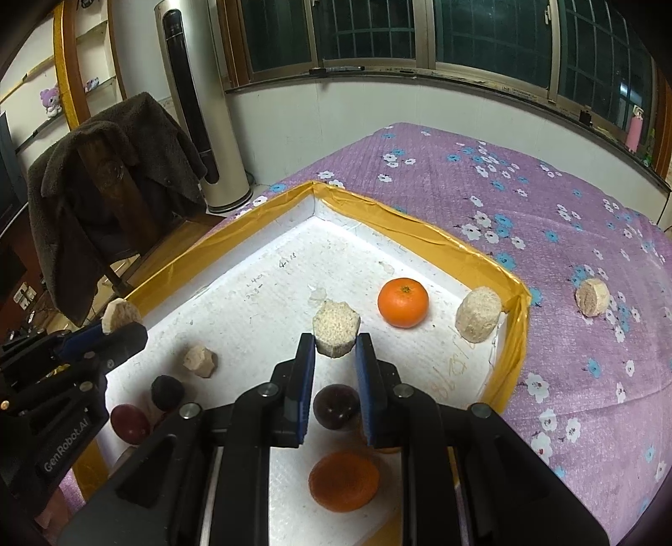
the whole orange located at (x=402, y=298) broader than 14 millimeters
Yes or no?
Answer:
yes
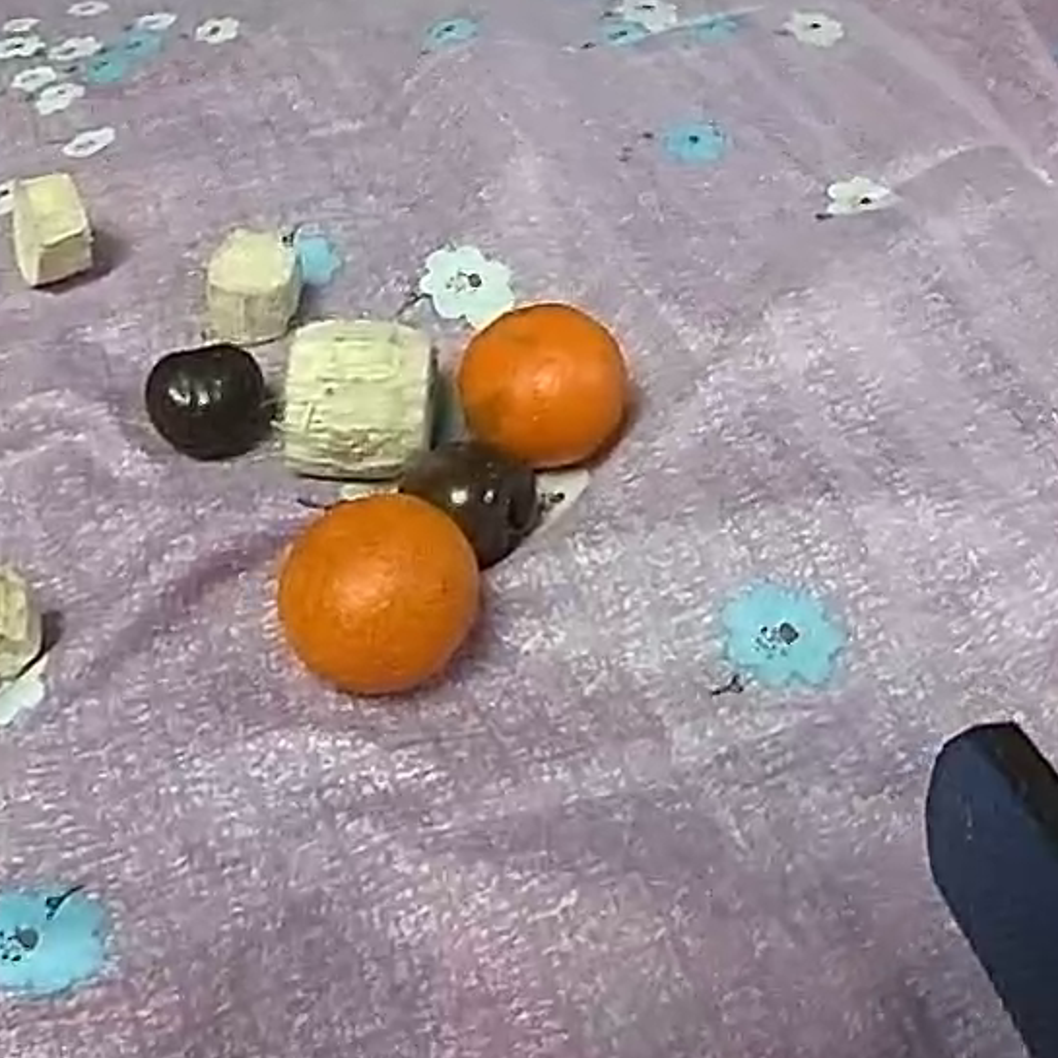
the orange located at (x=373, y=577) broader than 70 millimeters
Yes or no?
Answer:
no
